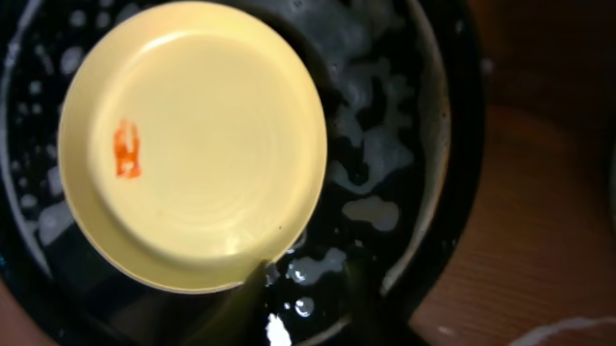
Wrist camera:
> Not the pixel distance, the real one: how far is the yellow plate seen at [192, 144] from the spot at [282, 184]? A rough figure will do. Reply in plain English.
It comes to 7 centimetres.
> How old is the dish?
I can't tell its age from a photo.
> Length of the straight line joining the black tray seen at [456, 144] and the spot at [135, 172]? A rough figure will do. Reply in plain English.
My estimate is 22 centimetres.
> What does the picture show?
A round pale yellow dish with a small orange-red mark sits in a wet black container on a brown surface, with dark, blurry shapes at the bottom edge.
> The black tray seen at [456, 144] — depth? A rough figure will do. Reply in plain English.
Depth: 19 centimetres.
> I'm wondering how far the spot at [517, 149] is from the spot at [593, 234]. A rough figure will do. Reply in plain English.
That's roughly 7 centimetres.
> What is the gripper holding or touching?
Nothing that can be clearly seen
